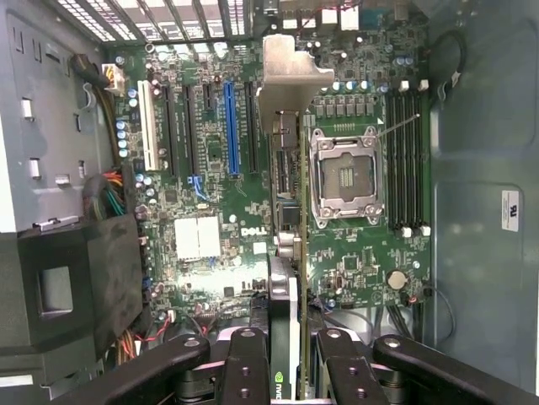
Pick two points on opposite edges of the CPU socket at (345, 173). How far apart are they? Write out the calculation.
True span ≈ 8.5 cm
Edges: (344, 136), (348, 218)
Span in pixels = √((348 - 344)² + (218 - 136)²) = 82 px
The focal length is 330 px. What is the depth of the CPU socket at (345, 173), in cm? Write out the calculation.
Depth = focal length × true span / span in pixels = 330 × 8.5 / 82 = 34.2 cm
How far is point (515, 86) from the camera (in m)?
0.230
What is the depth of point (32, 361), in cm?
20.9
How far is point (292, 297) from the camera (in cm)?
12.7
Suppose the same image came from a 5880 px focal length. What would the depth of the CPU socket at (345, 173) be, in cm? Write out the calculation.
Depth = focal length × true span / span in pixels = 5880 × 8.5 / 82 = 609.5 cm
